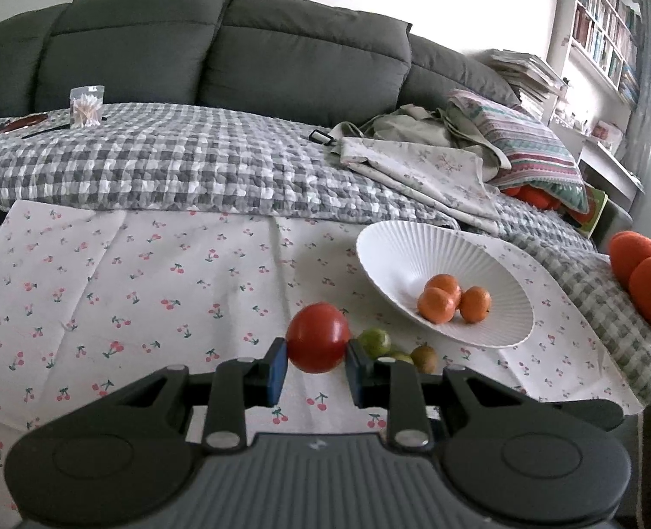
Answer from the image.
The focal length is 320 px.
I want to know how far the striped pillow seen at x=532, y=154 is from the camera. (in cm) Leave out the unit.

62.0

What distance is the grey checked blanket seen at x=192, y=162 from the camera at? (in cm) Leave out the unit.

38.4

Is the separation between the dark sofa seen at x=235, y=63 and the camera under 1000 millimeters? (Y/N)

Y

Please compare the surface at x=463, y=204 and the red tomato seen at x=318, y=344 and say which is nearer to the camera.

red tomato seen at x=318, y=344

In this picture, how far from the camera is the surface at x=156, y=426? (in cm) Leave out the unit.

5.8

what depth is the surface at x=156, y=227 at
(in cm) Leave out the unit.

33.5

